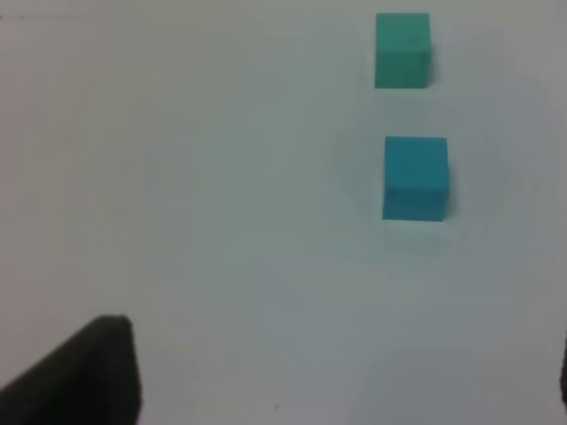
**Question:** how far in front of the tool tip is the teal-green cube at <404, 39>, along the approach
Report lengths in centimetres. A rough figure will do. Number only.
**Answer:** 35

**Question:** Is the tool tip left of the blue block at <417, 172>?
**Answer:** yes

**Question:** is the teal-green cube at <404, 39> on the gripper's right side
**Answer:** yes

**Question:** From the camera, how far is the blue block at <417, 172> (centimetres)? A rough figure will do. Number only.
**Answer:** 38

